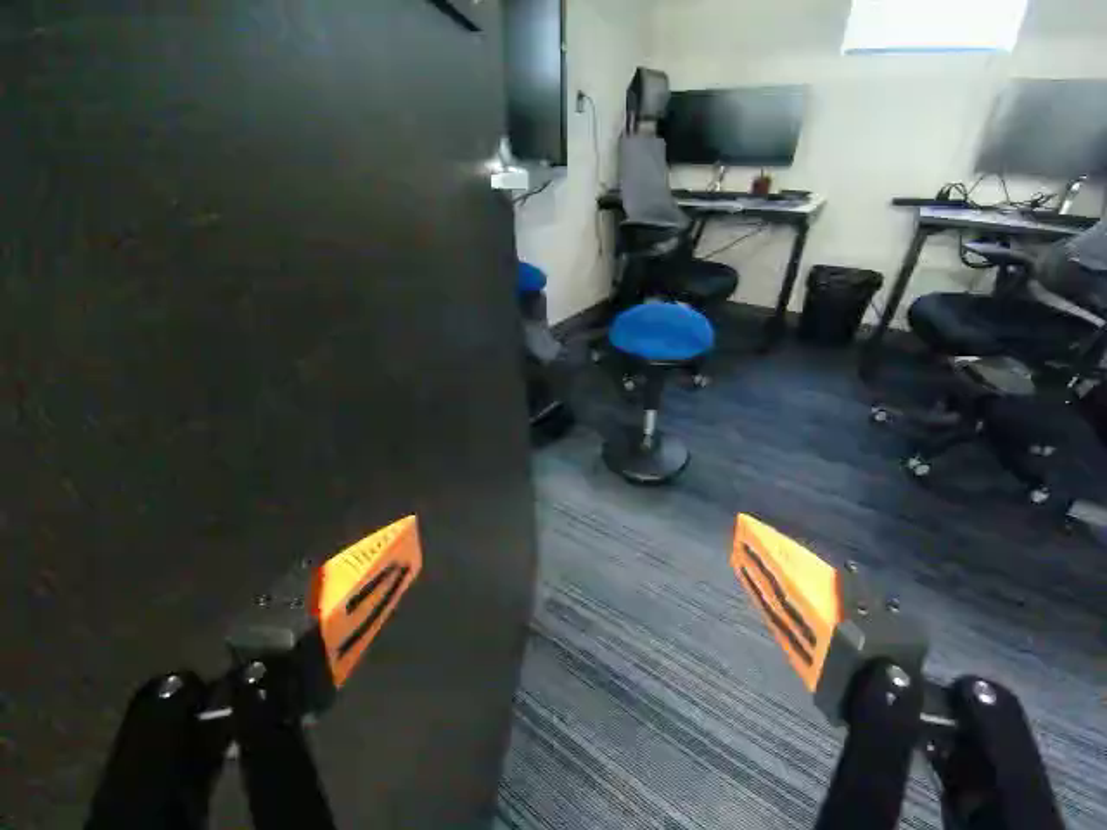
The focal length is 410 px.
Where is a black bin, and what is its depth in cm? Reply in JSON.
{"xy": [839, 293], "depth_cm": 231.6}
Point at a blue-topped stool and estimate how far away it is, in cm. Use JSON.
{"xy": [654, 336], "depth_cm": 125.4}
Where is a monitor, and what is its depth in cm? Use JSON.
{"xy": [744, 128], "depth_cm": 229.4}
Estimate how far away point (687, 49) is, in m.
2.425
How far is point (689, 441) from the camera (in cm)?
171.4
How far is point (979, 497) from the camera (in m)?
1.414
